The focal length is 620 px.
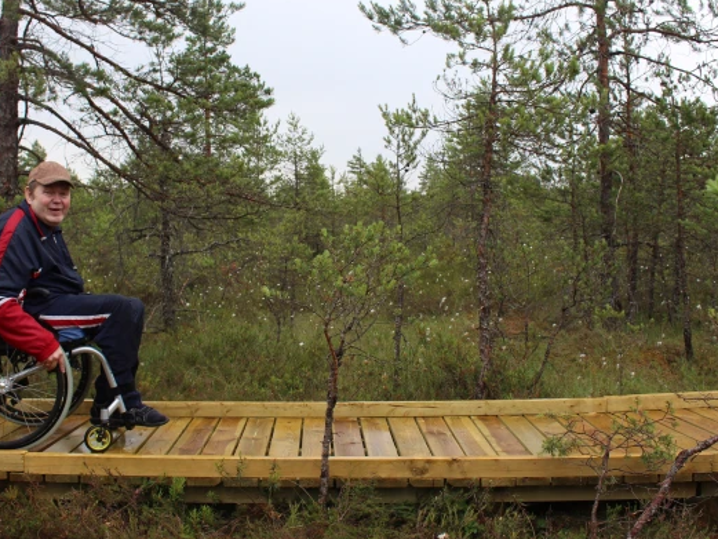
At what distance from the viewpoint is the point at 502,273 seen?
660cm

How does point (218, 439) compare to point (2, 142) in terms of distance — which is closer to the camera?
point (218, 439)

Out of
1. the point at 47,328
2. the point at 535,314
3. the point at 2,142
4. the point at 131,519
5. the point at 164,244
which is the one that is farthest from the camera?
the point at 535,314

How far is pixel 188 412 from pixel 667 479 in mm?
3122

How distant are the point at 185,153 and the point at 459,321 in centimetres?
594

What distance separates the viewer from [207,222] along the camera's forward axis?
24.0 feet

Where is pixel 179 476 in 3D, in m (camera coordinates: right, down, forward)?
(-1.00, 1.15, 3.40)

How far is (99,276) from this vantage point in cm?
1086

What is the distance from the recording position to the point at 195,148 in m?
6.76

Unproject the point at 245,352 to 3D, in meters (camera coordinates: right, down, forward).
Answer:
(-1.37, 1.00, 7.39)

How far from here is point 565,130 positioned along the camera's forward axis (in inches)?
213

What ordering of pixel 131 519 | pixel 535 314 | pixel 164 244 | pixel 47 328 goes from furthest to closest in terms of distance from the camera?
pixel 535 314
pixel 164 244
pixel 47 328
pixel 131 519

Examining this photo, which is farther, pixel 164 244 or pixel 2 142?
pixel 164 244

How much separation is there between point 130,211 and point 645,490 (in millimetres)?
8856

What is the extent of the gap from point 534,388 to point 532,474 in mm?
2370

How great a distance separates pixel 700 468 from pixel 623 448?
0.40 m

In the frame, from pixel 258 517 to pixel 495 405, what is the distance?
1.95 meters

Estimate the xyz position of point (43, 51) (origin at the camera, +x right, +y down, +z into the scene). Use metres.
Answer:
(-3.47, -2.39, 6.62)

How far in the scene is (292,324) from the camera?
9.54 m

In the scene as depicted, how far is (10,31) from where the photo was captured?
665 centimetres

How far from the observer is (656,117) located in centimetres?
986

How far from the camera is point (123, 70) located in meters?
6.72
